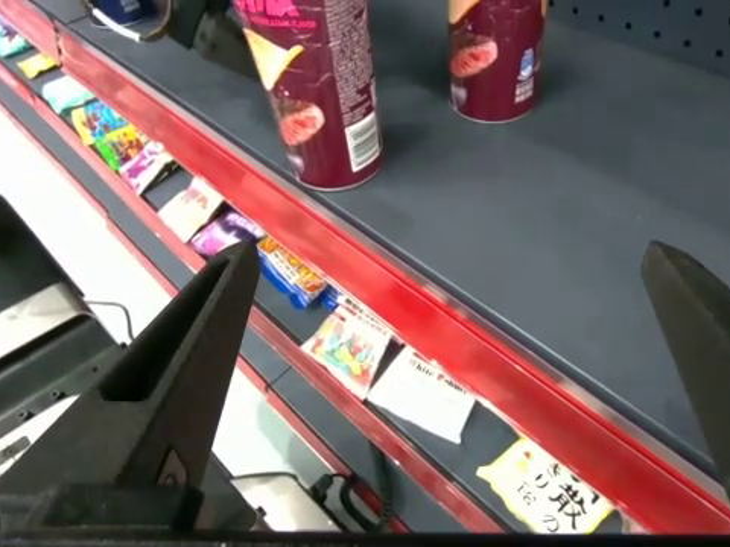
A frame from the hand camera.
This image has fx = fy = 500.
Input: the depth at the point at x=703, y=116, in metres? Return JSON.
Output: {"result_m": 0.332}
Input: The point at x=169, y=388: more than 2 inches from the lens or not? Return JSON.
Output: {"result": true}
